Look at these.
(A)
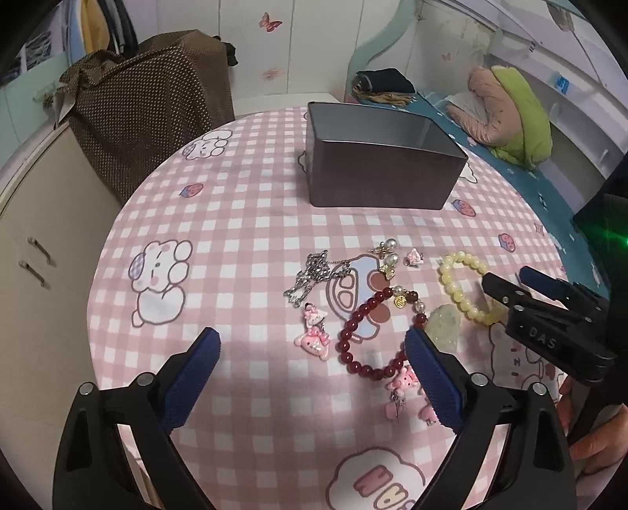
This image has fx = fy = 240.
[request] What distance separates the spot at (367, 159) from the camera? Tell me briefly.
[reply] Depth: 17.6cm.
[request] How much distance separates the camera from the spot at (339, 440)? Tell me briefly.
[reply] About 11.6cm from the camera.
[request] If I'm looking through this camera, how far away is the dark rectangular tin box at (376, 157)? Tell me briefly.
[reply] 17.5cm from the camera.
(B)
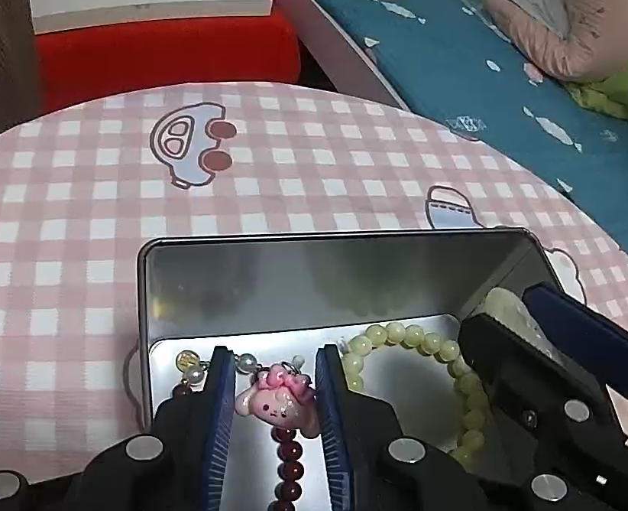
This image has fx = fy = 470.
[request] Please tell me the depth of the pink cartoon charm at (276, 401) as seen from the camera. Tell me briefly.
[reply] 12.5cm.
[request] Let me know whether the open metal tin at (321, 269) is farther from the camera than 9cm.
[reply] Yes.
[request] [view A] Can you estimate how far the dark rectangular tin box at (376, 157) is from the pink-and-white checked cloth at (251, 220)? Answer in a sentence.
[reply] My estimate is 11.8cm.
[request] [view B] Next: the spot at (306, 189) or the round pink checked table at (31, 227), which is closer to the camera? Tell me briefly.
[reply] Going with the round pink checked table at (31, 227).
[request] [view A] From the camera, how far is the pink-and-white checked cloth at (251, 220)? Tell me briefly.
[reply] 20.4cm, roughly.
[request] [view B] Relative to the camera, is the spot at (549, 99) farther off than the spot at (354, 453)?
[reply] Yes.
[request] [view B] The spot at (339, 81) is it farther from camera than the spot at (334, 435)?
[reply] Yes.
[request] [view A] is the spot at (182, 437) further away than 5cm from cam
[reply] Yes.
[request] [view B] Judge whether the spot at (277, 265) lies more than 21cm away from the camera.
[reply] No.
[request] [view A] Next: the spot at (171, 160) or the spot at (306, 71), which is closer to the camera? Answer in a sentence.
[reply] The spot at (171, 160) is nearer.
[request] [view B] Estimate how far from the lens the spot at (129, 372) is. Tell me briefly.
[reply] Somewhere near 17.0cm.
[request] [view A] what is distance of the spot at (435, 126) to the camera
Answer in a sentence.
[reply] I'd estimate 21.8cm.
